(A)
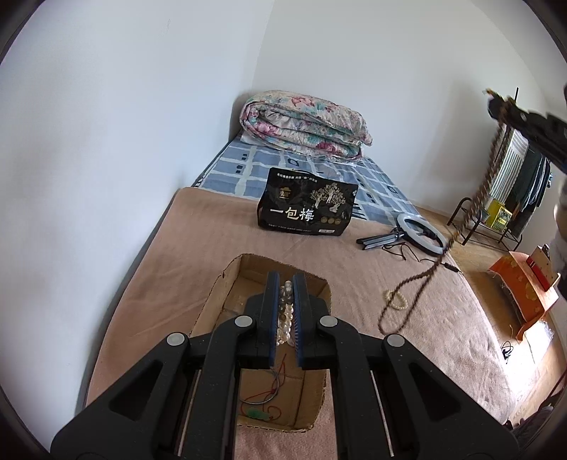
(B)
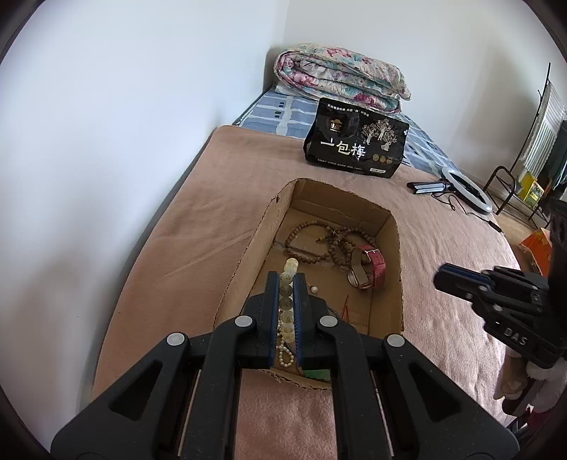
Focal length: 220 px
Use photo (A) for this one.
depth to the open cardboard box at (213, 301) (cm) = 29.6
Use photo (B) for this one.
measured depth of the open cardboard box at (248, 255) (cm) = 22.4
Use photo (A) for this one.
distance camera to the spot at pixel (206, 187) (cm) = 66.6
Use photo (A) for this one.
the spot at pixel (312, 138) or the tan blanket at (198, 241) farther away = spot at pixel (312, 138)
